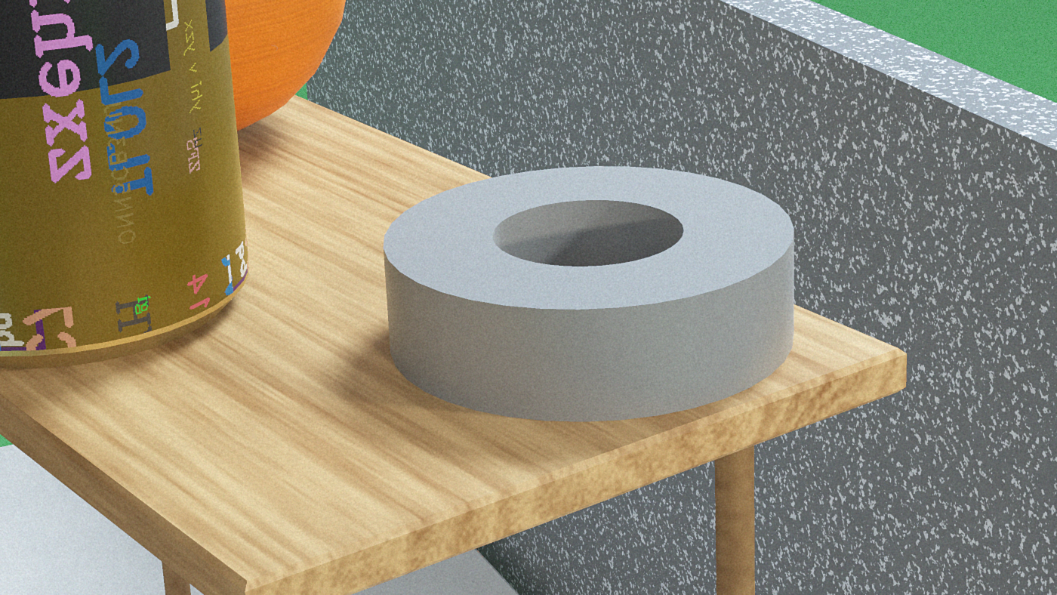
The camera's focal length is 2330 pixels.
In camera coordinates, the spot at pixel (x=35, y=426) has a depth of 37.2 centimeters.
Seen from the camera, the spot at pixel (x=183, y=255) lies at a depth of 39.4 centimeters.
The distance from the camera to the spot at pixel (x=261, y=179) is 48.1 centimeters.
